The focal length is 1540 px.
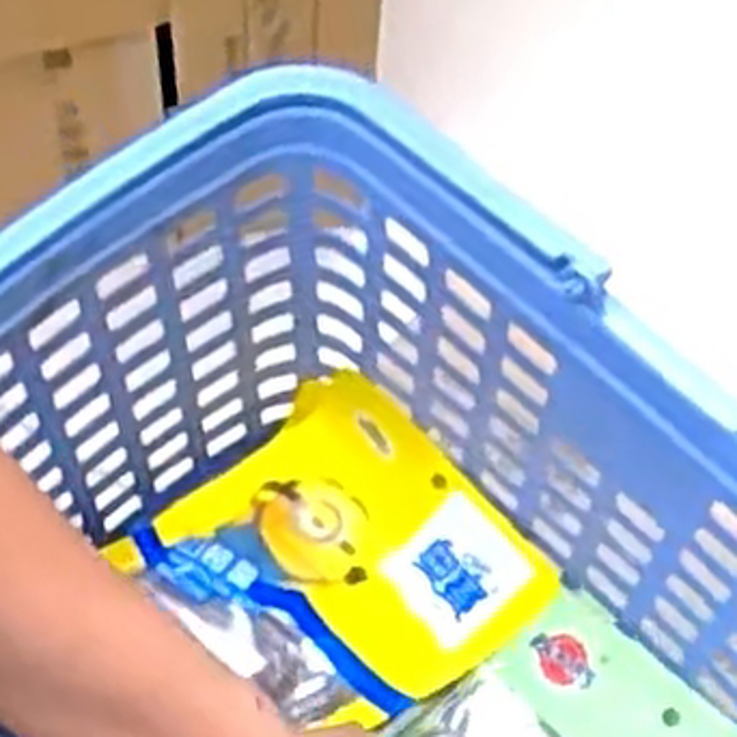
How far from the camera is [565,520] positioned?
658 millimetres

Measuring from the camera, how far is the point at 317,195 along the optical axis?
627 mm

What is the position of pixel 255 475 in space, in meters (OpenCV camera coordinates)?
(-0.053, 0.050, 0.722)

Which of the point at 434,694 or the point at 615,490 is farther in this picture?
the point at 434,694

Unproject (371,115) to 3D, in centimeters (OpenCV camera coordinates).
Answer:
(0.1, -9.4, 58.8)

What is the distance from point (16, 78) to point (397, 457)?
0.580 m

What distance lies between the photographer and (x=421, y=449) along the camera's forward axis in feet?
2.355

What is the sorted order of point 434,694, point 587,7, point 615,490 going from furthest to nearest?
point 587,7 > point 434,694 > point 615,490

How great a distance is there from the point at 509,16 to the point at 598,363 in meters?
1.421

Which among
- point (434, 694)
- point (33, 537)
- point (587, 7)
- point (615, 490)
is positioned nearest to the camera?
point (33, 537)

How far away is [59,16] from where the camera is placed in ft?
3.739

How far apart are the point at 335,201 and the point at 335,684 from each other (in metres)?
0.211

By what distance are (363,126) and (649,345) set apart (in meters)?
0.136

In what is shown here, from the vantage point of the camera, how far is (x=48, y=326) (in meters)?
0.593

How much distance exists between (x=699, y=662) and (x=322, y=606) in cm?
16.7

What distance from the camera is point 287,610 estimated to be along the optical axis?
680 mm

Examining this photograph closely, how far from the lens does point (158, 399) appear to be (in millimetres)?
686

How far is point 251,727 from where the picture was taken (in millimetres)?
476

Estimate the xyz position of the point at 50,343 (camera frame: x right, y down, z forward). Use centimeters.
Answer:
(-12.4, -1.0, 59.8)

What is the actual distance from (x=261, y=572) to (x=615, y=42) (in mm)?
1369

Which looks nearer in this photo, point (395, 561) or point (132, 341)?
point (132, 341)

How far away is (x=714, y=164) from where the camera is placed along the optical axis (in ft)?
6.403

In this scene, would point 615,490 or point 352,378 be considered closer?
point 615,490
